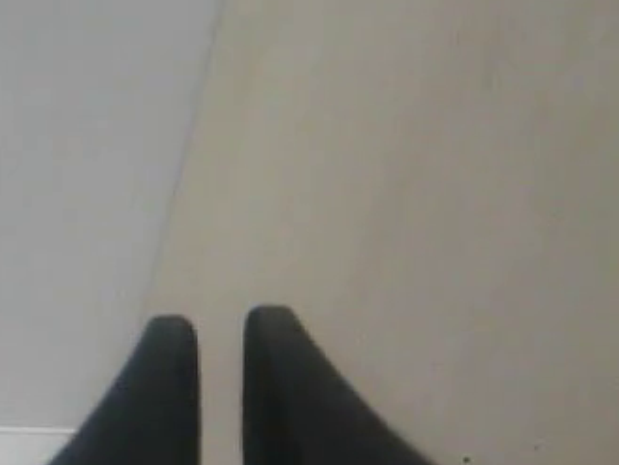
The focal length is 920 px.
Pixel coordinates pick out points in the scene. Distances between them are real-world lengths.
What is the Euclidean distance between pixel 140,377 and pixel 326,236? Answer in a sentence. It's about 14.6 in.
How far back from the lens is pixel 140,377? Tell me briefly. Somewhere near 4.0 in.
Of pixel 326,236 and pixel 428,428, which has the smaller depth? Tell me briefly. pixel 428,428
depth of pixel 567,204
Answer in a sentence. I'd say 12.9 in.
Now determine: pixel 15,349 or pixel 531,358, which is farther from the camera? Answer in a sentence. It would be pixel 15,349.
How far does the camera sit from pixel 539,320? Tell me briefly. Roughly 13.0 in.
